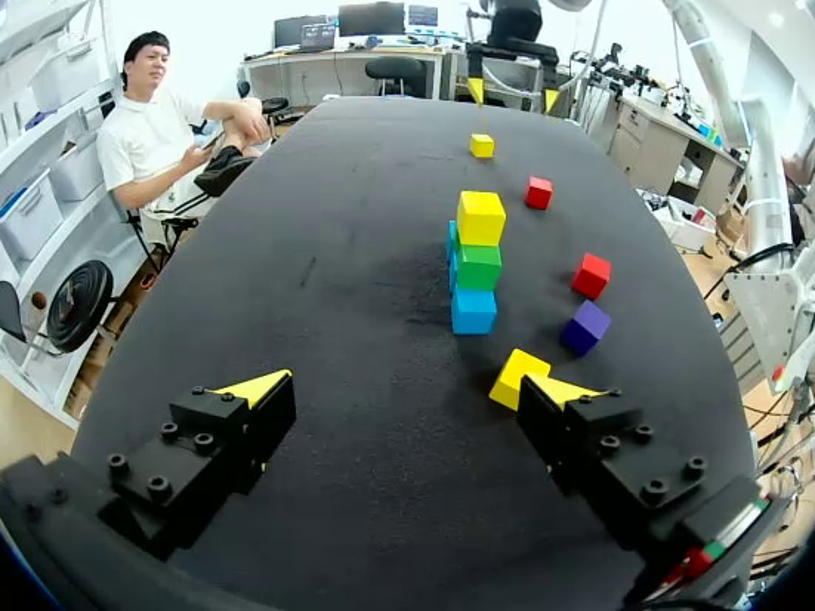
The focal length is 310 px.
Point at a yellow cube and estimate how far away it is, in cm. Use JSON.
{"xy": [481, 215], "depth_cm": 21.7}
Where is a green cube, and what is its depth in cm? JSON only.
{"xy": [477, 262], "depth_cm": 22.3}
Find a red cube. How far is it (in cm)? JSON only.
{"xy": [592, 277], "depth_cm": 26.4}
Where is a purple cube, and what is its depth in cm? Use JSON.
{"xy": [589, 326], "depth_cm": 21.8}
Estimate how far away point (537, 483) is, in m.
0.159
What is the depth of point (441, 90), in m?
2.369
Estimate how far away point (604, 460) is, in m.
0.047
